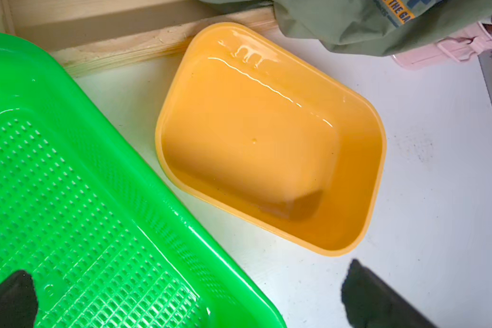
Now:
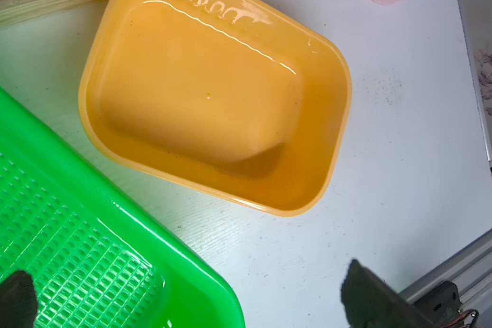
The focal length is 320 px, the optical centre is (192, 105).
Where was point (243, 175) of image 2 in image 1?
[284, 217]
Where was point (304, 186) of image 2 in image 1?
[343, 230]
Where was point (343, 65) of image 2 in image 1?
[378, 120]
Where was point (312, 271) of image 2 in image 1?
hidden
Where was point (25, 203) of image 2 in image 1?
[95, 224]
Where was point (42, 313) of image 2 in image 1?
out of view
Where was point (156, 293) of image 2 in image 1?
[201, 324]
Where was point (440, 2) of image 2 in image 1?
[464, 70]
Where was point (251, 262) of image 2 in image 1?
[291, 305]
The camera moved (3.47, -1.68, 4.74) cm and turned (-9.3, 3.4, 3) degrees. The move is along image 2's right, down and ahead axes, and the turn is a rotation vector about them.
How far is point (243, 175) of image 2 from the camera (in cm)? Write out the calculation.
Match in image 1: (284, 217)
Lens distortion: small, but non-square pixels can throw off triangulation
Depth ~ 34.7 cm
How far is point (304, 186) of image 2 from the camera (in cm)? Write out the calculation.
Match in image 1: (343, 230)
Lens distortion: small, but non-square pixels can throw off triangulation
Depth ~ 32.4 cm
